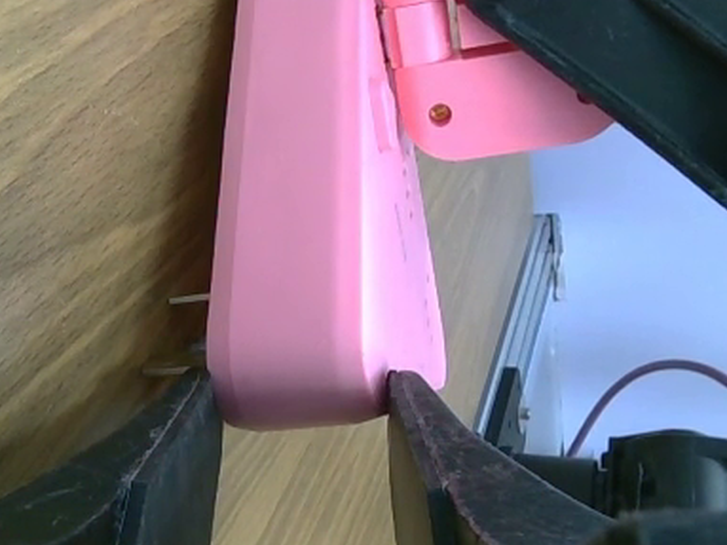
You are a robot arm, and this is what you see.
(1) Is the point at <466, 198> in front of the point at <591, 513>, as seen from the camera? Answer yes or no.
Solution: No.
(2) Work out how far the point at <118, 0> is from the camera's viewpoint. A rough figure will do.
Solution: 15 centimeters.
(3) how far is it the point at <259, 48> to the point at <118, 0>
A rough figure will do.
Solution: 3 centimeters.
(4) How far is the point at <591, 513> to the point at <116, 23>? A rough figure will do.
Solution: 12 centimeters.
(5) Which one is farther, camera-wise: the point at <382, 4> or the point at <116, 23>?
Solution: The point at <382, 4>.
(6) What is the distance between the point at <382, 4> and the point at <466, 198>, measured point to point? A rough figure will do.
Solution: 24 centimeters.
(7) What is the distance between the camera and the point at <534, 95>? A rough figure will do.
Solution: 18 centimeters.
